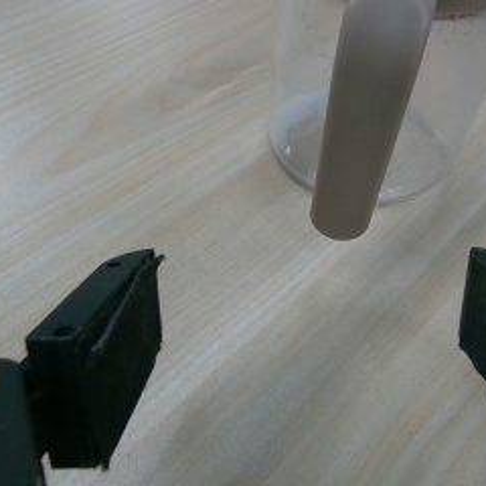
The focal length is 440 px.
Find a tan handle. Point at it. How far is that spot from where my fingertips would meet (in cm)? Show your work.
Where the fingertips would meet: at (317, 268), depth: about 11.2 cm
Tan handle: at (385, 25), depth: about 8.8 cm
Ahead = object depth - fingertip depth = 8.8 - 11.2 = -2.4 cm
Right of the fingertips: about 1.2 cm
Down from the fingertips: about -5.1 cm
Total distance = sqrt(ahead^2 + right^2 + down^2) = sqrt((-2.4)^2 + 1.2^2 + (-5.1)^2) = 5.8 cm
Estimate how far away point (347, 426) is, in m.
0.122
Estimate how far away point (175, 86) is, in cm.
20.9
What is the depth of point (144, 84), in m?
0.208
